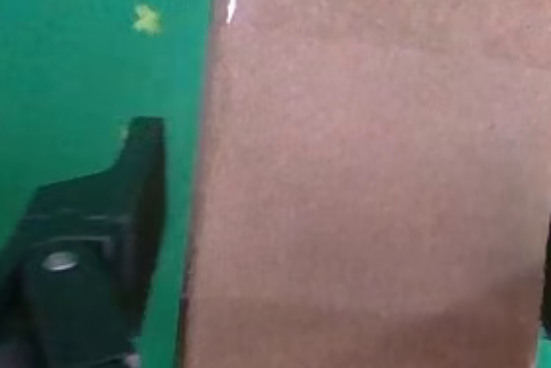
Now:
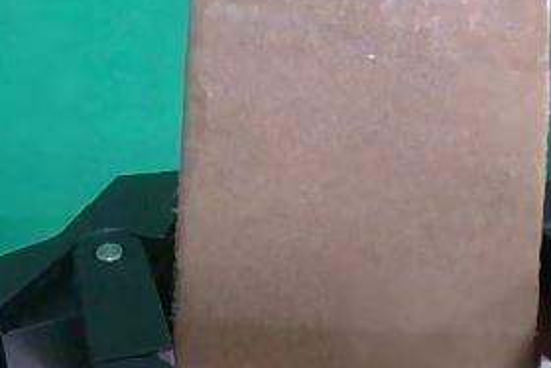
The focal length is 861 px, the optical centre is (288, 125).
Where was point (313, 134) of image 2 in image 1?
moved
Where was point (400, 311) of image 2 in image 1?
moved
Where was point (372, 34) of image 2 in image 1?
moved
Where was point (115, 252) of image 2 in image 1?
on the gripper
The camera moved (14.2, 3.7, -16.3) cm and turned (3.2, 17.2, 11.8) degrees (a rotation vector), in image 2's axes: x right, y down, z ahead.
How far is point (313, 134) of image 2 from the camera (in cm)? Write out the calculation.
Same point in image 1: it moved, so can't triangulate
Depth ≈ 11.8 cm
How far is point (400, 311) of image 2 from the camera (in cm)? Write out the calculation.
Same point in image 1: it moved, so can't triangulate
Depth ≈ 12.0 cm
